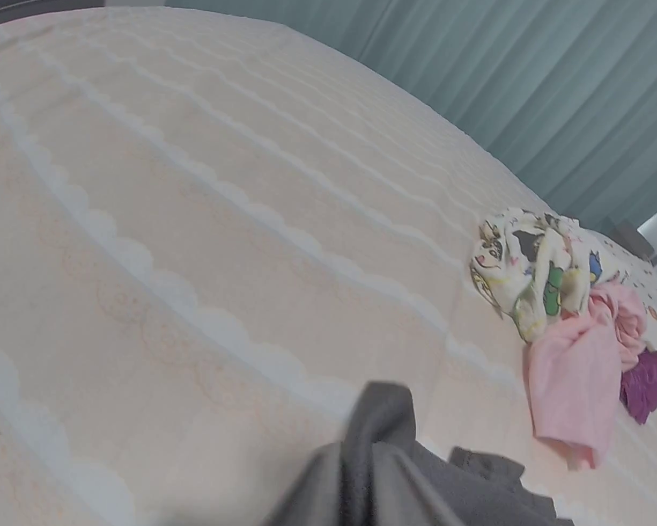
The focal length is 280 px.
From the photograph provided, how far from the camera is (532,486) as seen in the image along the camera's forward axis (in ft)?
0.367

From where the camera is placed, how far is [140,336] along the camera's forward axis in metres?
0.097

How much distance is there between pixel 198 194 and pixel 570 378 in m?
0.286

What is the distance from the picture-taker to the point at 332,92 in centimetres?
45.0

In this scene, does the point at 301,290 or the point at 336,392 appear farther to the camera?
the point at 301,290

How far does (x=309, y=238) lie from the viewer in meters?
0.174

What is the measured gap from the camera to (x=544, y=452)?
13.4 centimetres

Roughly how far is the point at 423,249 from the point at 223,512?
0.216 metres

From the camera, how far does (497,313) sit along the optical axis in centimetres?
21.6

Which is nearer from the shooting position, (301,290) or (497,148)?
(301,290)

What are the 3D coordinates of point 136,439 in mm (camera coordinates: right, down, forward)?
(-67, 57, 73)

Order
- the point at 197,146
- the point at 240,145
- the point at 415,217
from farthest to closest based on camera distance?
the point at 415,217 → the point at 240,145 → the point at 197,146

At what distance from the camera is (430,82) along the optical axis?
1.200 m

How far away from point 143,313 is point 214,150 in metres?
0.140

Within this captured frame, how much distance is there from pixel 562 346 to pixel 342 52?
1.613 metres

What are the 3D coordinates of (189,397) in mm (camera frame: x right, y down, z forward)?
(-53, 48, 90)

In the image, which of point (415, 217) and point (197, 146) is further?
point (415, 217)

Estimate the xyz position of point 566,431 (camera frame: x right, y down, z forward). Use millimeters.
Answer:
(161, 110, 126)

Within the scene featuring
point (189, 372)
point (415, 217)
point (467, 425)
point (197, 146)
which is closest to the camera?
point (189, 372)

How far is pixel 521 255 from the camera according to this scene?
23.1 cm

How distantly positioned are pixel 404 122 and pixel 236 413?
0.598 m

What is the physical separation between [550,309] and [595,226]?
63.84 inches

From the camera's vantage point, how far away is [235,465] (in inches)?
3.17
